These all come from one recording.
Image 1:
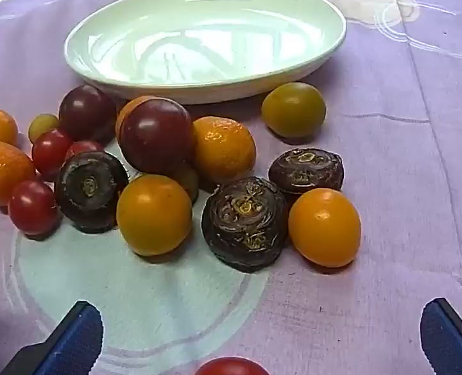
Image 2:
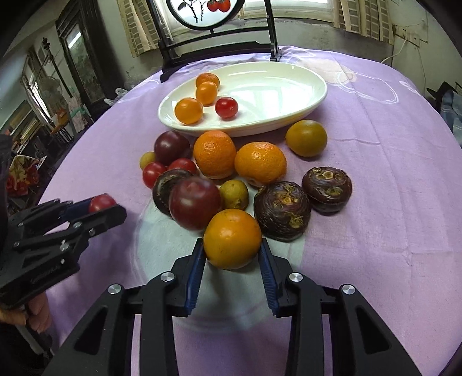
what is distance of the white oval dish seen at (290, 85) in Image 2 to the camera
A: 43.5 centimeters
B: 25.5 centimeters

B

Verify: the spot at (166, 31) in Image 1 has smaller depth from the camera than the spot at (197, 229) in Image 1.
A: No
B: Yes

A

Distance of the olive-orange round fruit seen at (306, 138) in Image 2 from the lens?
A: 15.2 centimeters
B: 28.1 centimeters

A

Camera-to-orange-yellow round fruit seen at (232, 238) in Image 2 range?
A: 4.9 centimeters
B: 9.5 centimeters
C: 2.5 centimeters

B

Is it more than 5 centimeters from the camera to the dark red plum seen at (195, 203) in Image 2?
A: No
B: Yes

B

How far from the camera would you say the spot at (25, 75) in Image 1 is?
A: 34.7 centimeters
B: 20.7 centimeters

A

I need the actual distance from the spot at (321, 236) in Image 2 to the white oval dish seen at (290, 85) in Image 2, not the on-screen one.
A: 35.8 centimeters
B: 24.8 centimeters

B

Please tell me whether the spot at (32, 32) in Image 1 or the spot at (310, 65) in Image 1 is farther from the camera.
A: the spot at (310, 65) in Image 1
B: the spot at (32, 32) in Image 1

B

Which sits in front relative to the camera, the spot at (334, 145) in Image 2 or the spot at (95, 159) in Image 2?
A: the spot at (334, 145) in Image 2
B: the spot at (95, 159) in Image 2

A

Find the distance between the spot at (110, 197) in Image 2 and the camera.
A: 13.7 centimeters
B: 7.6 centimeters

A

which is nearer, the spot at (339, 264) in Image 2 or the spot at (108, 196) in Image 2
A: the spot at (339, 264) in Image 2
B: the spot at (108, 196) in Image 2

A

